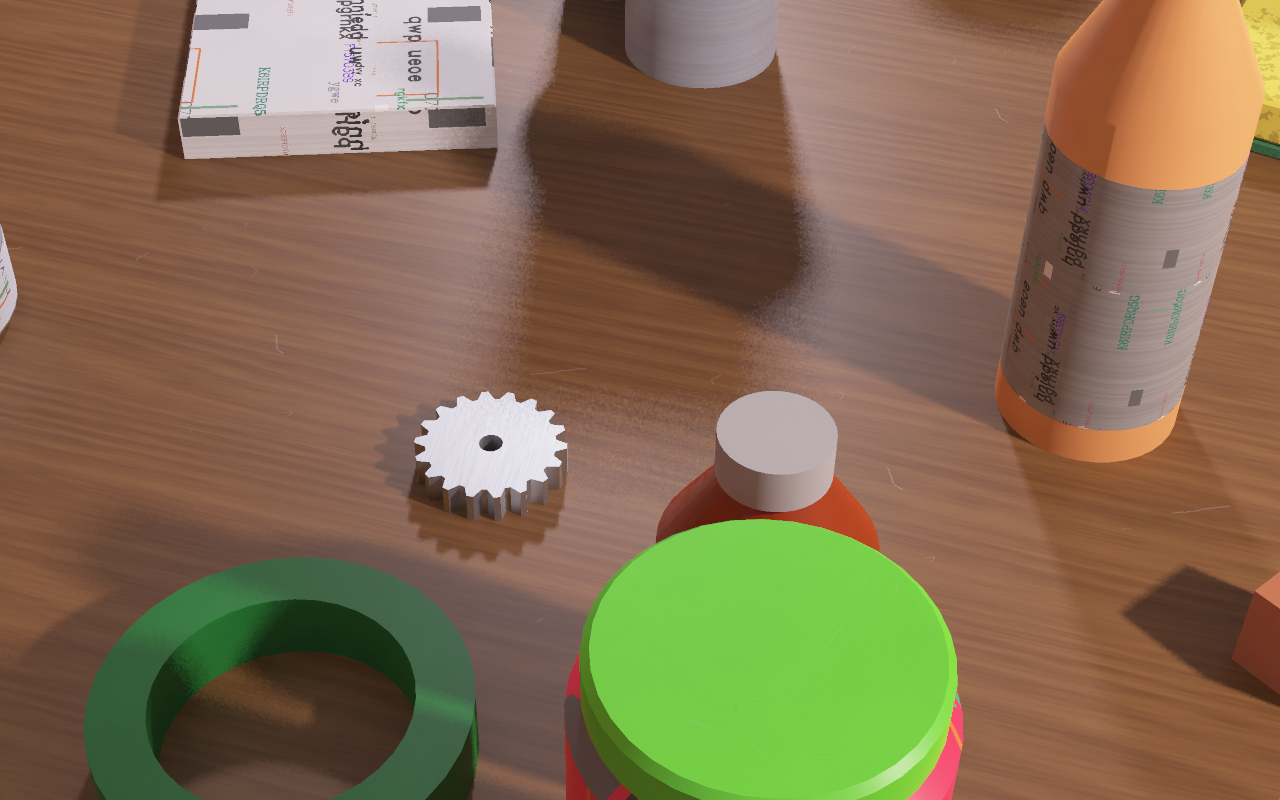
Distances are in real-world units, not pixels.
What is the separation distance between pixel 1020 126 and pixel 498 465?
11.68 inches

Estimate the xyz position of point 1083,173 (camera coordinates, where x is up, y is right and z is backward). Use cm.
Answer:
(6.9, 13.5, -59.1)

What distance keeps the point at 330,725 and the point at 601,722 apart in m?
0.196

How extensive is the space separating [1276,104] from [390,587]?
0.421 m

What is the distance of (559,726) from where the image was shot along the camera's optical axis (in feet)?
1.888

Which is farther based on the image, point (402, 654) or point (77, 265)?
point (77, 265)

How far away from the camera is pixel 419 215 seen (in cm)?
75.7

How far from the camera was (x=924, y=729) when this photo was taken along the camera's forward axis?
15.65 inches

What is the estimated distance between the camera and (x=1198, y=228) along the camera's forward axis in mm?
596

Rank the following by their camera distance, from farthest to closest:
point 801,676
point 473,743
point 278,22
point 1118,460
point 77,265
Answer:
point 278,22
point 77,265
point 1118,460
point 473,743
point 801,676

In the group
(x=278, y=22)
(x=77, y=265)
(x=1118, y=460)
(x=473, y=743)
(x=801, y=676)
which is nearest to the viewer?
(x=801, y=676)

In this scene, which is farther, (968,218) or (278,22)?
(278,22)

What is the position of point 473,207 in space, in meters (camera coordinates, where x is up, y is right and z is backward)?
(0.075, -0.065, -0.761)

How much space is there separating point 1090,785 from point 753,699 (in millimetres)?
199

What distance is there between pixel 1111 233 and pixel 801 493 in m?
0.178

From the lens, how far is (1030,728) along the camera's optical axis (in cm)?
57.7

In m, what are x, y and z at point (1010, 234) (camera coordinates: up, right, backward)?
(0.064, 0.144, -0.753)

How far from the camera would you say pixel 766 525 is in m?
0.439

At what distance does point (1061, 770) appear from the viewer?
56.6 cm

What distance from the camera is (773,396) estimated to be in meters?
0.489

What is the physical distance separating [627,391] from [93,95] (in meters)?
0.288

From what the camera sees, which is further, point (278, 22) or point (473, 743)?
point (278, 22)

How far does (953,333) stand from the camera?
709mm
